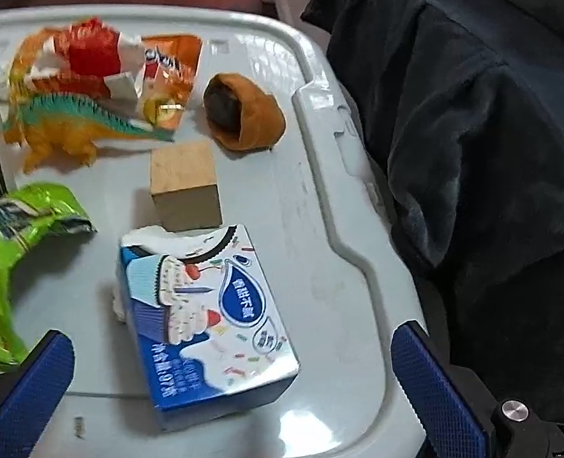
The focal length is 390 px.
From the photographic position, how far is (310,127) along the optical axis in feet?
0.97

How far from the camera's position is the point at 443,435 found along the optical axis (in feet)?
0.25

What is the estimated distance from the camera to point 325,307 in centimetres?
21.8

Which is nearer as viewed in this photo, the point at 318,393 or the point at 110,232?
the point at 318,393

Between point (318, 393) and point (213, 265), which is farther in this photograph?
point (318, 393)

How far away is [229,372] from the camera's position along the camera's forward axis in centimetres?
13.1

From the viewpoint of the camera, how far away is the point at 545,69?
0.19 meters

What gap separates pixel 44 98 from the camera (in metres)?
0.20

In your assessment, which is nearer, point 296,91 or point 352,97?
point 296,91

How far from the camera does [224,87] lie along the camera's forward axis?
253 mm

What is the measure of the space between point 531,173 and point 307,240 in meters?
0.14

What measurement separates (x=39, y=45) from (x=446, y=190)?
0.31 metres

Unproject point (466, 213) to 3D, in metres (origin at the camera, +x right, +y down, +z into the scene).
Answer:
(0.117, -0.009, 0.230)

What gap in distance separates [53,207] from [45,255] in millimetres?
38

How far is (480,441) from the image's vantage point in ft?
0.21

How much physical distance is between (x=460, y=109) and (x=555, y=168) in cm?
7.0

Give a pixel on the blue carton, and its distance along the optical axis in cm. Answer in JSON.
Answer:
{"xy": [207, 319], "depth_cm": 14.1}

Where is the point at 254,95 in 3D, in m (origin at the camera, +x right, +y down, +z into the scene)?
(-0.017, -0.088, 0.249)
